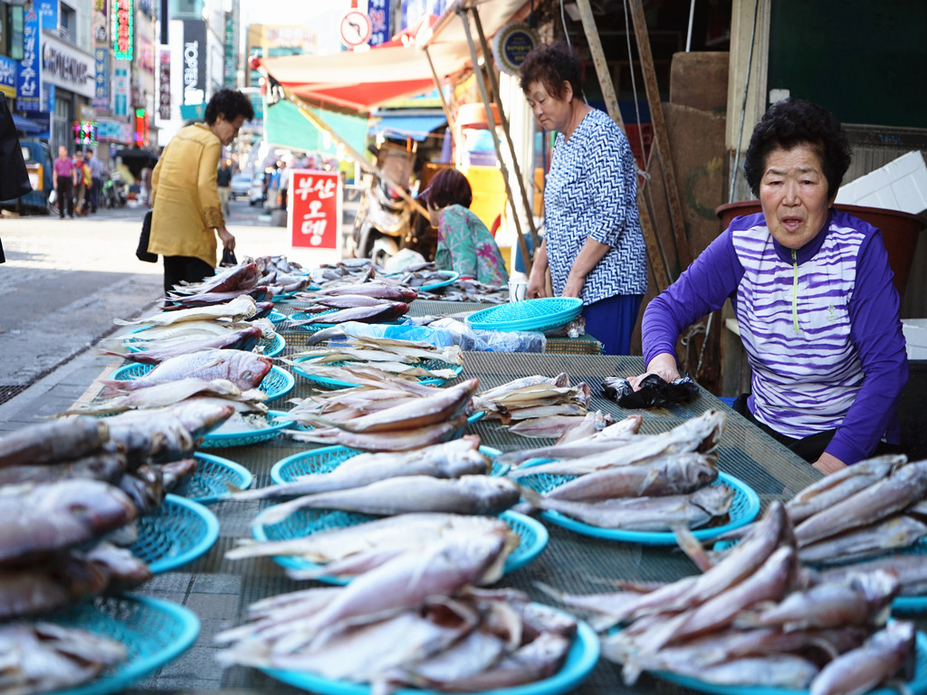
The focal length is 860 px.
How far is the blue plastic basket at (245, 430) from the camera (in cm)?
208.6
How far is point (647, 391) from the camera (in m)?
2.725
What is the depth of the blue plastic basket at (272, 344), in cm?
324.6
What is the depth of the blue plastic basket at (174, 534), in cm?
148.0
